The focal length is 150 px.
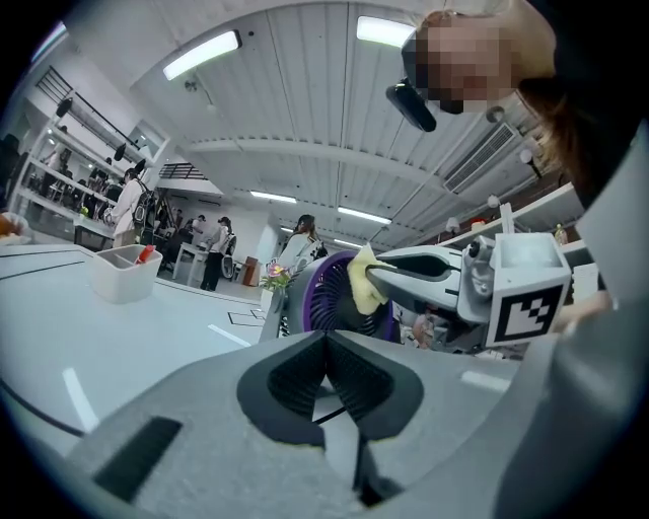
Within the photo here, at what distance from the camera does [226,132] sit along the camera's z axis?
204.9 centimetres

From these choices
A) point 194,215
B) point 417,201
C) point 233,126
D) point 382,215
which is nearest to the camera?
point 233,126

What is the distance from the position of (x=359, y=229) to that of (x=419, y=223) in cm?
183.5

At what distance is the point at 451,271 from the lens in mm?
134

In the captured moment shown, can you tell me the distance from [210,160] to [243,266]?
3.310 m

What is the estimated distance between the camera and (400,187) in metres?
2.607

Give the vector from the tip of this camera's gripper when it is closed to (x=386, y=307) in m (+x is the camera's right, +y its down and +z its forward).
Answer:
(0.083, 0.023, 0.099)

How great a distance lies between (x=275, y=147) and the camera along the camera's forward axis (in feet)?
7.011

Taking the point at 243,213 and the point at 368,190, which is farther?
the point at 243,213

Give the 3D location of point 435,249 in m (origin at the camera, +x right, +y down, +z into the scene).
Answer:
(0.133, -0.007, 0.161)

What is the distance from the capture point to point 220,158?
110.55 inches

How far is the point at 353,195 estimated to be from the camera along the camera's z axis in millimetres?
3331

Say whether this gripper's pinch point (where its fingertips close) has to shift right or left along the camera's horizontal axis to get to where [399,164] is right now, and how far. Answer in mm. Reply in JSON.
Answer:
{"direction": "right", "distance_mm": 1134}

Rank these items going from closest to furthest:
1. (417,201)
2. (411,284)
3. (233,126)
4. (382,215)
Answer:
(411,284) → (233,126) → (417,201) → (382,215)

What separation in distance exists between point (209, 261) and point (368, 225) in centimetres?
424.6

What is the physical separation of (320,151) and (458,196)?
2281mm

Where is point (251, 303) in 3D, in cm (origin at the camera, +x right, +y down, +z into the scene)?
(-25.4, 16.8, 49.2)

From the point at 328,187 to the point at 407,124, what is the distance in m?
2.098

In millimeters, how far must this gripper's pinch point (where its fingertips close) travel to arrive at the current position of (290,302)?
67

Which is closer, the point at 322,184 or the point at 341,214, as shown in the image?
the point at 322,184

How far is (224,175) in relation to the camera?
3.522 meters

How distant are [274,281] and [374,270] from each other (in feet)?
1.105

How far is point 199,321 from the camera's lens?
23.9 cm

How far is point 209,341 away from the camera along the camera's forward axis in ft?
0.649

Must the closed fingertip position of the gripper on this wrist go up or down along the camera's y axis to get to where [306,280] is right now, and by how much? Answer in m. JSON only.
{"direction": "up", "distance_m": 0.028}

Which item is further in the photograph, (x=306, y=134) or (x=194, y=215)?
(x=194, y=215)

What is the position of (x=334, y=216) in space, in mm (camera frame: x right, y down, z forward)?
(273, -1175, 4500)
